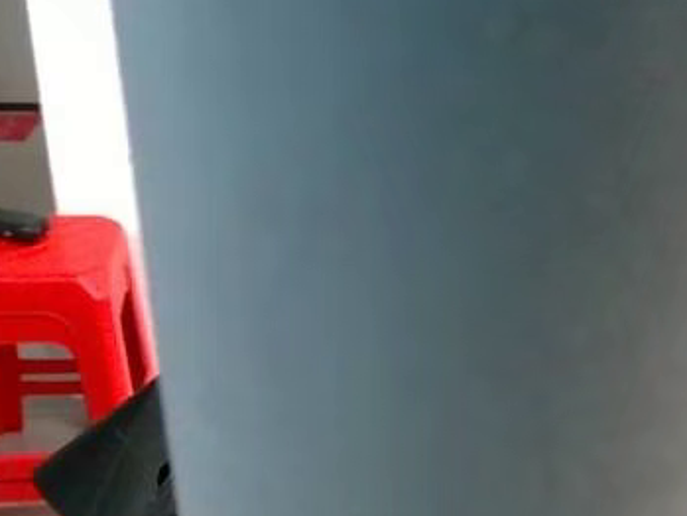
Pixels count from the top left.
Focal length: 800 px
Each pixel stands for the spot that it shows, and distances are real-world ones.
[request] how far apart pixel (654,426) and pixel (577,154)
[reply] 1.7 centimetres
[request] What's the z-distance of pixel (481,132) from the camera?
[reply] 4.2 centimetres
[request] In this picture, how far from the camera is pixel (217,44)?
[reply] 4.6 centimetres
[request] Range to pixel (577,154)?
[reply] 4.2 centimetres
[request] Range to pixel (398,247)?
[reply] 4.4 centimetres
[request] is pixel (487,304) closer than 8 centimetres to the camera
Return a boolean.
[reply] true
